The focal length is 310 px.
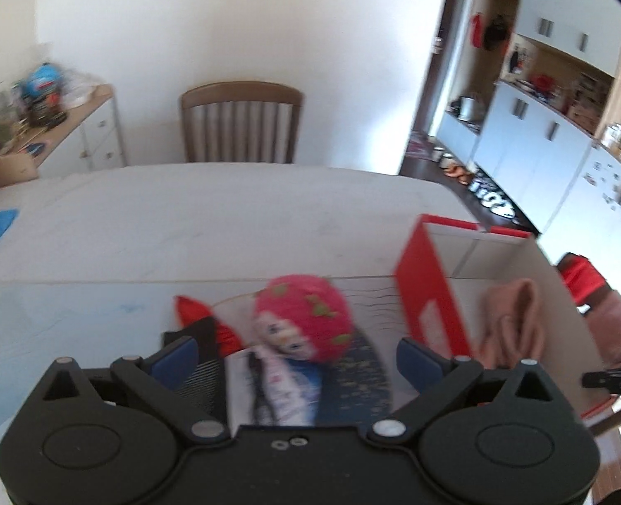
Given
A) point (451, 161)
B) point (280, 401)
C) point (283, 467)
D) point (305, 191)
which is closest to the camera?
point (283, 467)

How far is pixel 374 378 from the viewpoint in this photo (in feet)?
1.007

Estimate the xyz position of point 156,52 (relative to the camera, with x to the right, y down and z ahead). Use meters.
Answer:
(-0.562, -0.753, 0.863)

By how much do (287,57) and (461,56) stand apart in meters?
2.256

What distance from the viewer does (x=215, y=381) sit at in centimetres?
23.8

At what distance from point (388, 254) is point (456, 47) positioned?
2895mm

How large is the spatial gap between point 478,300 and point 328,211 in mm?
276

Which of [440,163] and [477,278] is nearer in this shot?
[477,278]

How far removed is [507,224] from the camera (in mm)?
2007

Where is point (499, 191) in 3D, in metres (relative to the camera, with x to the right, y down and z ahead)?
(1.536, -0.512, 2.144)

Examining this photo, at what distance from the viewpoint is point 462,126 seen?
2.439 metres

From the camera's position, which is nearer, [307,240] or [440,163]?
[307,240]

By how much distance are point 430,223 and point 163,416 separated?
1.147 feet

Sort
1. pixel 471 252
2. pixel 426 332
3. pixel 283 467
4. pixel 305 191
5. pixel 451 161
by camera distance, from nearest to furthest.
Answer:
pixel 283 467
pixel 426 332
pixel 471 252
pixel 305 191
pixel 451 161

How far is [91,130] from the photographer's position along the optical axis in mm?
787

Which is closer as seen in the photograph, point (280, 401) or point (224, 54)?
point (280, 401)

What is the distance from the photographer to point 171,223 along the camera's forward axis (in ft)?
1.438

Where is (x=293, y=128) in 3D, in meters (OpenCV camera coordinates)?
(-0.062, -0.466, 1.093)

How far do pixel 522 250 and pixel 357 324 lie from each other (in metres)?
0.287

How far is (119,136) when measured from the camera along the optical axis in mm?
1044

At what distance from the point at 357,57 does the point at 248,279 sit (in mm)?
1070

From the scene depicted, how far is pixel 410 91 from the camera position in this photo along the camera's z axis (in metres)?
1.159

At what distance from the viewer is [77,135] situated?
0.693 meters
